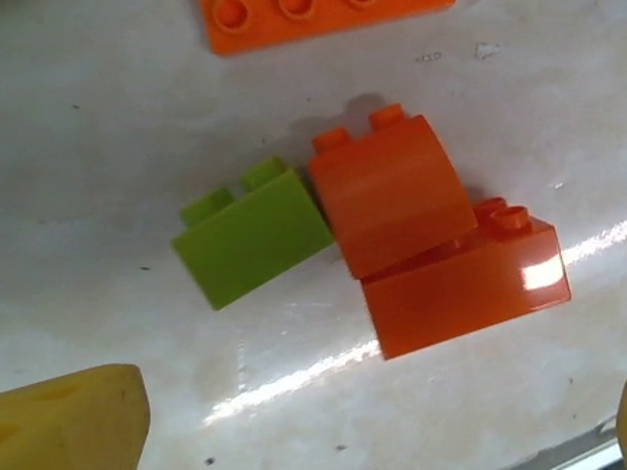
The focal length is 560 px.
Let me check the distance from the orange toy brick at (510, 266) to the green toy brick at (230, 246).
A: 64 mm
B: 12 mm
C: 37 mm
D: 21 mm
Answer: A
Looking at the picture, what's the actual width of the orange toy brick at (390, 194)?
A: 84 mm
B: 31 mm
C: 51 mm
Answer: B
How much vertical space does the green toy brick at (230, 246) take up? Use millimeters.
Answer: 32 mm.
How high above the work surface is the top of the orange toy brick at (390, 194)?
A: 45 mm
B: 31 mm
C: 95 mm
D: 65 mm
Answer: B
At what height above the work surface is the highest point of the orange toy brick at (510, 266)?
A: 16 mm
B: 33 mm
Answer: B
